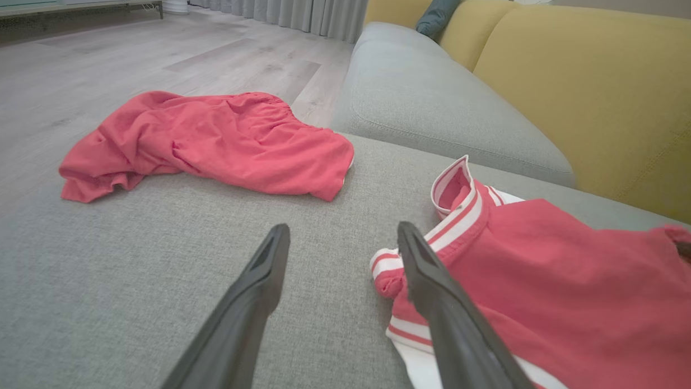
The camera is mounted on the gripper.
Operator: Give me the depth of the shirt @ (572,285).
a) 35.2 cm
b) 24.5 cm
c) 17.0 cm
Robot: c
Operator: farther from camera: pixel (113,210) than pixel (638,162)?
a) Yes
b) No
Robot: b
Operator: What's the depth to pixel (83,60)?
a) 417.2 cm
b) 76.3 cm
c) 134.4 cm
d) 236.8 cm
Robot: c
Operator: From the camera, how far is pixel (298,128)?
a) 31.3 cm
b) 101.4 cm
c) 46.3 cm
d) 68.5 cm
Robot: a
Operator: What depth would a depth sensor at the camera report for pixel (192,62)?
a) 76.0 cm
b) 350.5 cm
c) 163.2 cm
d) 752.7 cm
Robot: c
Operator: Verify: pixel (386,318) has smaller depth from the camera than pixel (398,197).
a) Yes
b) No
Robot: a
